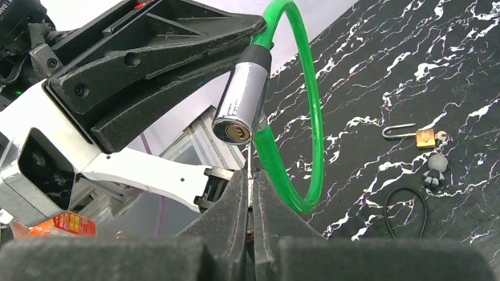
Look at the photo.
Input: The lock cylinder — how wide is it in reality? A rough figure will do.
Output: Roughly 20 millimeters.
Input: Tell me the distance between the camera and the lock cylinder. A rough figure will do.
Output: Roughly 161 millimeters.
